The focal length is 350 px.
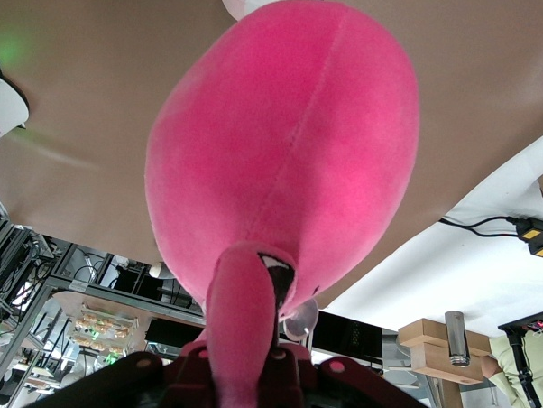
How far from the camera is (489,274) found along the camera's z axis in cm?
104.3

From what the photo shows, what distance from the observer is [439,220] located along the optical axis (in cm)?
85.4

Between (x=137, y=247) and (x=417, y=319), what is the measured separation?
118.4 centimetres

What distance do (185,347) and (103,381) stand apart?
30 mm

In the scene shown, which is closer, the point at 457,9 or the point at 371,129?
the point at 371,129

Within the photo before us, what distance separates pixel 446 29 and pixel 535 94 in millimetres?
182

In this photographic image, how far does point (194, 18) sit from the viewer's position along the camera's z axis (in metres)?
0.514

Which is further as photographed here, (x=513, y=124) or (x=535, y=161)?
(x=535, y=161)

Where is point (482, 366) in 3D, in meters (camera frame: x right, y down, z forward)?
(0.878, 0.679, 1.425)

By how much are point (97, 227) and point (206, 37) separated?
0.852m

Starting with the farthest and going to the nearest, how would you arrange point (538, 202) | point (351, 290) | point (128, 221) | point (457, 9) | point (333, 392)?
1. point (351, 290)
2. point (128, 221)
3. point (538, 202)
4. point (457, 9)
5. point (333, 392)

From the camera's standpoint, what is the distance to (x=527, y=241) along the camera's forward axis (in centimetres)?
82.4

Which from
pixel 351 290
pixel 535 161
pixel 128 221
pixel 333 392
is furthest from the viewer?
pixel 351 290

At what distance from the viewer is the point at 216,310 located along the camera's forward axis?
0.110m

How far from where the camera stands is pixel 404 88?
0.543 ft

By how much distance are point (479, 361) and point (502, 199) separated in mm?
1020

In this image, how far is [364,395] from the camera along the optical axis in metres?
0.096

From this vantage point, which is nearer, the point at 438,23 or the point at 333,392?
the point at 333,392

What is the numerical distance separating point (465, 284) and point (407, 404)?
47.79 inches

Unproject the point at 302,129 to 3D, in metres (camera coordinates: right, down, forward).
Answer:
(0.013, -0.031, 0.148)

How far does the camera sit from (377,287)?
4.225ft

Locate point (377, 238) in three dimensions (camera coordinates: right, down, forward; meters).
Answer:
(0.051, 0.017, 0.166)

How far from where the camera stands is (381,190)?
156 mm
